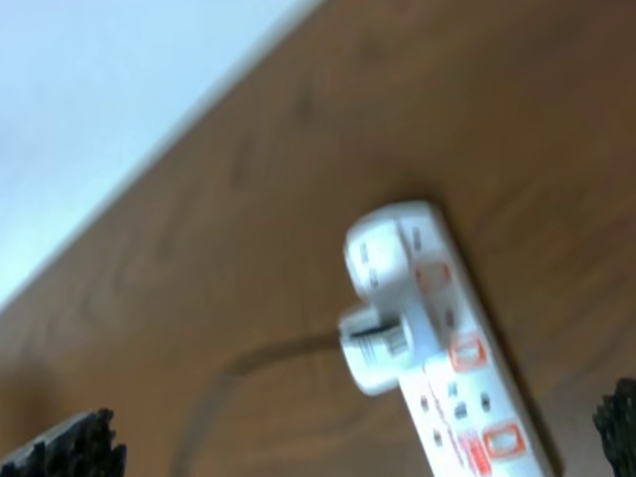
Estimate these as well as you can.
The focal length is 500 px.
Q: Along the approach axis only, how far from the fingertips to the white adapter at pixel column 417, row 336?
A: 17.0cm
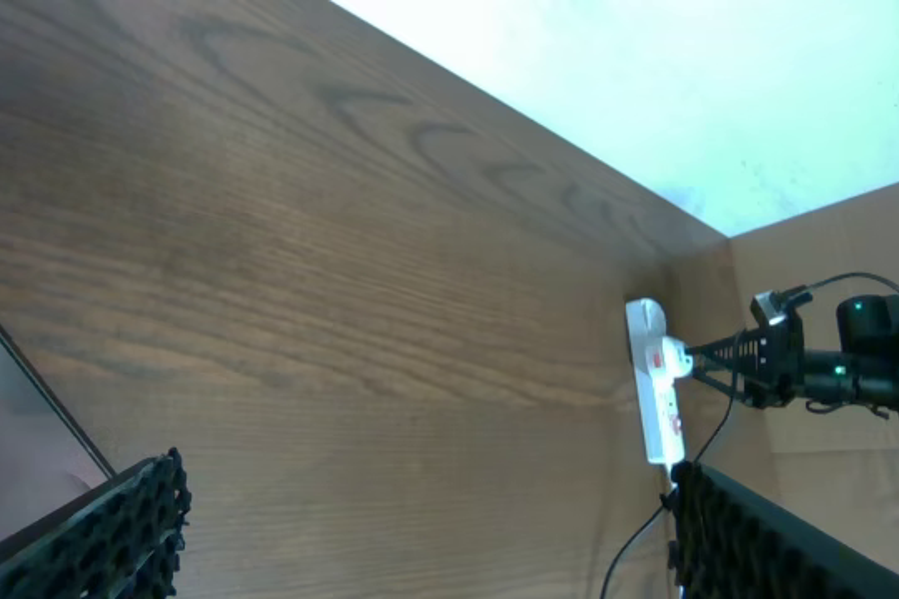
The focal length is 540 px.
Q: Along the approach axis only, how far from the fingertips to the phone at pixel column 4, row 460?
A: 12.4cm
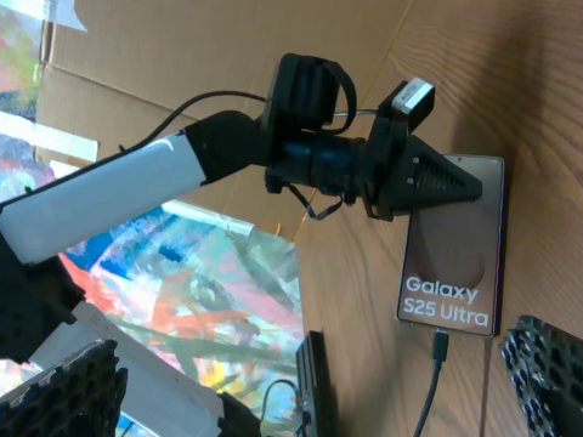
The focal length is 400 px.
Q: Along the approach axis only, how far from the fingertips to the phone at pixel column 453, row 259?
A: 22.2cm
